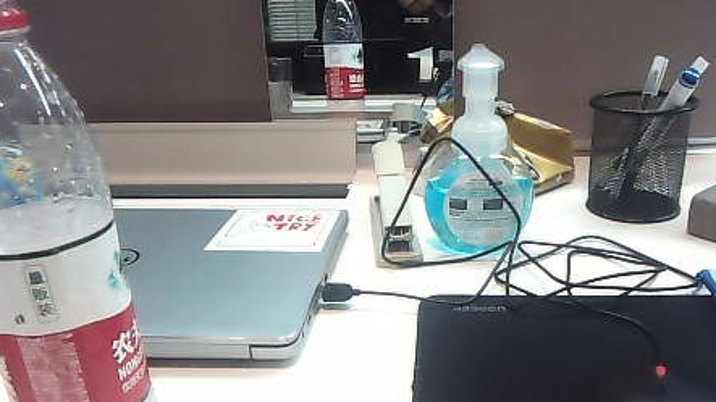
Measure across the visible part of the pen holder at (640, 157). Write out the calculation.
Actual size ≈ 10.0 cm
Edges: (638, 222), (643, 108)
Size in the image = √((643 − 638)² + (222 − 108)²) = 114 px
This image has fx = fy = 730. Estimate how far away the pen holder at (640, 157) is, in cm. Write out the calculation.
Distance = focal length × actual size ÷ size in the image = 730 × 10.0 ÷ 114 = 64.0 cm
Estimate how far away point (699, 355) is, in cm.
44.3
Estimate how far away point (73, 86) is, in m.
0.819
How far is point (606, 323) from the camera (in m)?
0.482
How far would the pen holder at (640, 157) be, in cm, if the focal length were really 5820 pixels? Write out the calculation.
Distance = focal length × actual size ÷ size in the image = 5820 × 10.0 ÷ 114 = 510.5 cm
